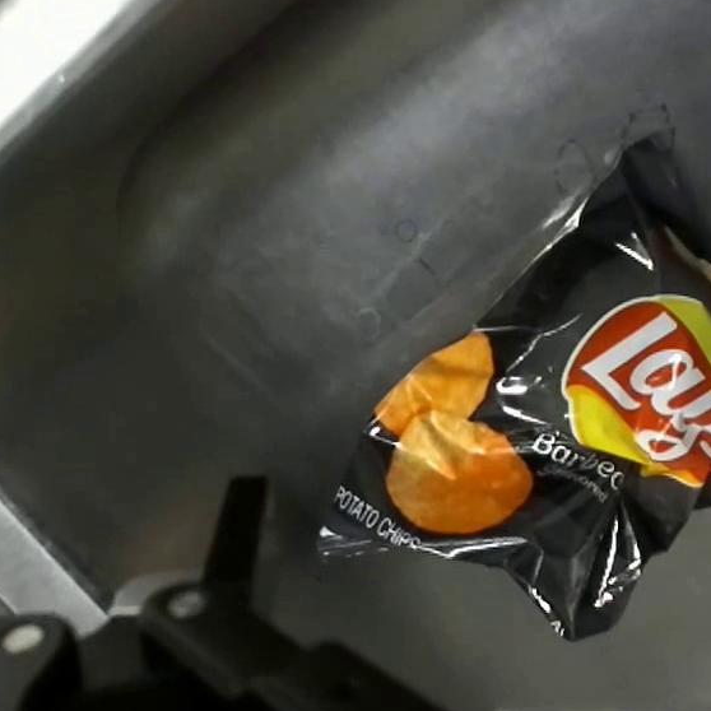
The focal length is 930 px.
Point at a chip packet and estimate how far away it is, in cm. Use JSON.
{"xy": [563, 407], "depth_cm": 26.8}
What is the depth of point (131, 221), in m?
0.29
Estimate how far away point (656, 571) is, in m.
0.35
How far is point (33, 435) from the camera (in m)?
0.23
